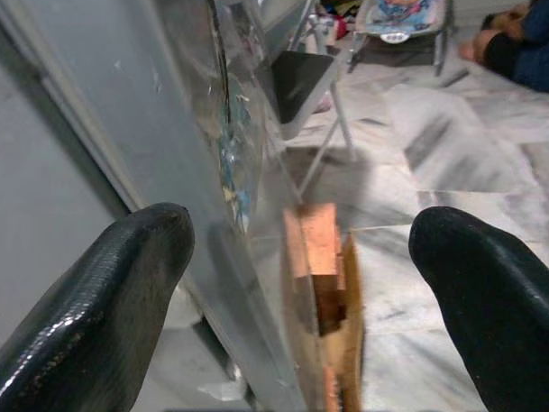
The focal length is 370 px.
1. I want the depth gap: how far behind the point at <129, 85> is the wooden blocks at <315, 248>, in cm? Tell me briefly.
Around 68.9 centimeters, I think.
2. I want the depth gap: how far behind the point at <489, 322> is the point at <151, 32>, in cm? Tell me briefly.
Around 4.2 centimeters, I think.
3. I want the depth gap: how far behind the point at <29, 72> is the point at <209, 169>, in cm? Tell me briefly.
Around 4.0 centimeters, I think.
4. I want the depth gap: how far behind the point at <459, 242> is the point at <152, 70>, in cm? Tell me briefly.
Around 3.4 centimeters, I think.
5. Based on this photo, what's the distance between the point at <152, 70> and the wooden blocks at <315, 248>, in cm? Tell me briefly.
About 71.3 centimeters apart.
